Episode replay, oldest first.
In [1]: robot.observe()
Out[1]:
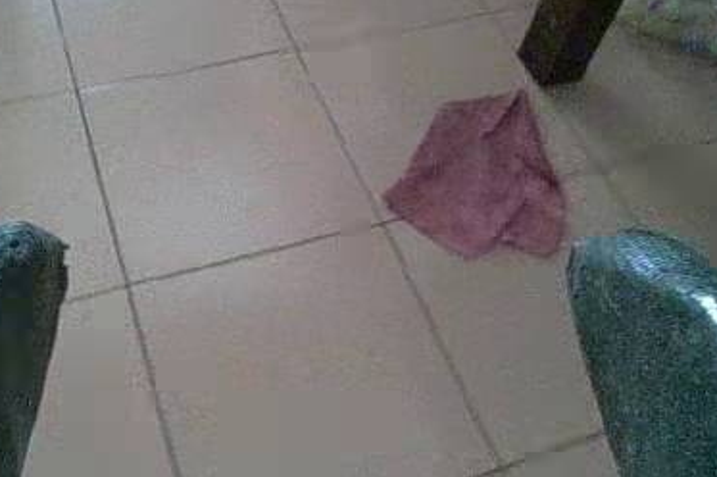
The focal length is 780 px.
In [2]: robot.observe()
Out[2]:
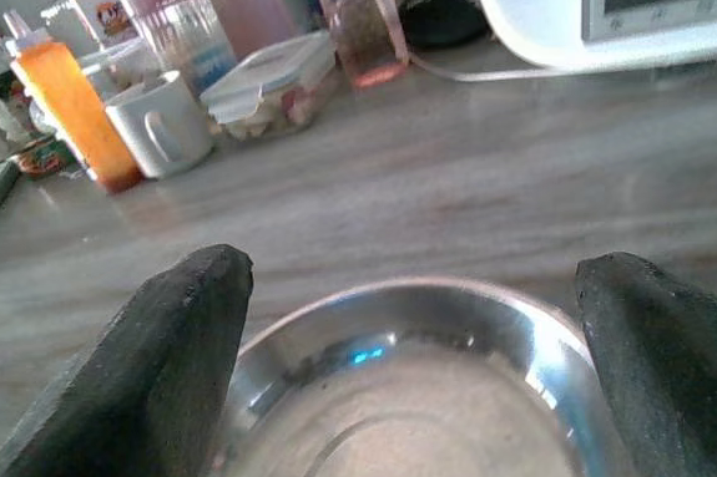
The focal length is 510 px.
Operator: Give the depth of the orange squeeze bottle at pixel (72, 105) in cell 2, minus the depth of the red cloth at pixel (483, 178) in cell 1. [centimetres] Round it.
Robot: -42 cm
